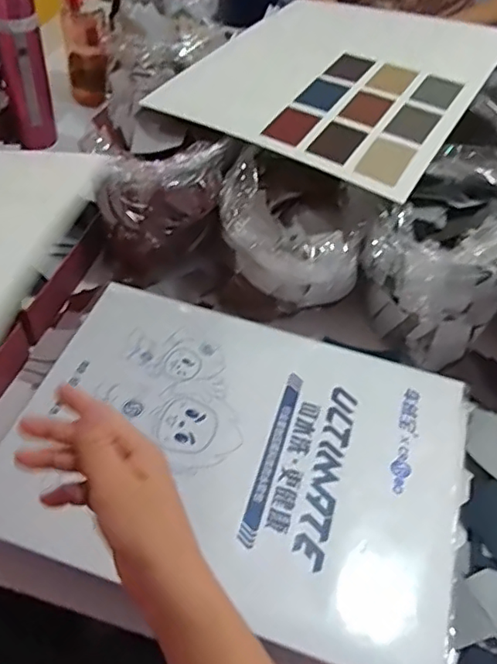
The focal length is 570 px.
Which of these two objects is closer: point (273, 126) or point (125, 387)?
point (125, 387)

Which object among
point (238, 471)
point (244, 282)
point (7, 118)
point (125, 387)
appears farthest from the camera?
point (7, 118)

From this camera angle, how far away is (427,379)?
0.62 m

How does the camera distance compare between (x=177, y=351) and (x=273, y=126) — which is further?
(x=273, y=126)

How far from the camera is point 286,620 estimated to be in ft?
1.45

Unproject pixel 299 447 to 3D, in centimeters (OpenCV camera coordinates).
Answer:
(4.8, 11.1, 54.8)

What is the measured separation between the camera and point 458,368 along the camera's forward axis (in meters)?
0.68

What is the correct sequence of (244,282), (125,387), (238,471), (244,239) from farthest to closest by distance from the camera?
(244,282) > (244,239) > (125,387) > (238,471)

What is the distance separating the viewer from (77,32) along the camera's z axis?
94.1 cm

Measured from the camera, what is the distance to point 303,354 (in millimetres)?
629

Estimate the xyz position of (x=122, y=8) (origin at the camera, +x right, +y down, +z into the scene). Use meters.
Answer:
(-0.204, -0.521, 0.915)

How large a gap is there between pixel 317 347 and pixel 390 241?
139 millimetres

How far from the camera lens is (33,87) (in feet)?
2.76

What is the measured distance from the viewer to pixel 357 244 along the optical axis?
0.65 meters

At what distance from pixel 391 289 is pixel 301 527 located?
283 millimetres

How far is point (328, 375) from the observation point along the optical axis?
609 mm

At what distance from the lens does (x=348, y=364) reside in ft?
2.06

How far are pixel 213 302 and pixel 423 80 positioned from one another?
39.2cm

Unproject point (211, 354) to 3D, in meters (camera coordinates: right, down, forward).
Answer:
(-0.041, 0.025, 0.616)

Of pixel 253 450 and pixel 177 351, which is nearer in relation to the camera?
pixel 253 450

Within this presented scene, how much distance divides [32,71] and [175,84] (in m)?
0.24

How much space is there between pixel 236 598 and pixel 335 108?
549mm

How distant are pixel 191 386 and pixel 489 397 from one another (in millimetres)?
341
